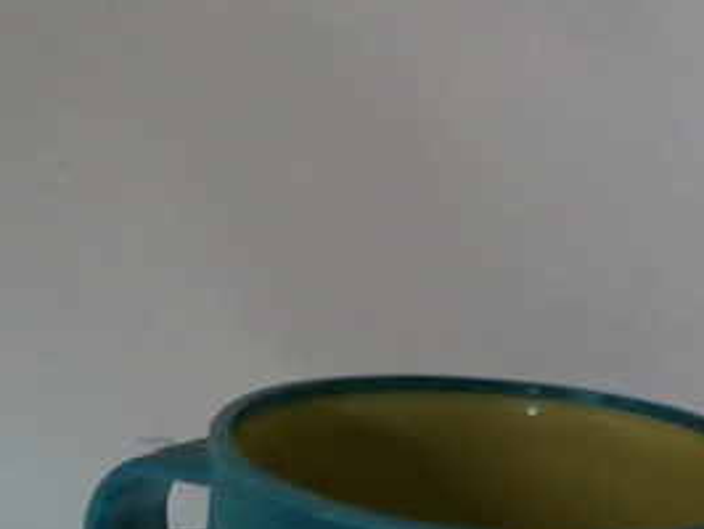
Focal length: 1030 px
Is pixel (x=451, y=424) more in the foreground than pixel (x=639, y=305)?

Yep.

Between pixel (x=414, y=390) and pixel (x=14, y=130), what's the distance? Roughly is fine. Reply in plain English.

The distance is about 36 cm.

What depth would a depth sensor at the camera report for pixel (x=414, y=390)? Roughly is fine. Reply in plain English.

The depth is 18 cm.

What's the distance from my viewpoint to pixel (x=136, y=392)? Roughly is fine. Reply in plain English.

I'd say 57 cm.

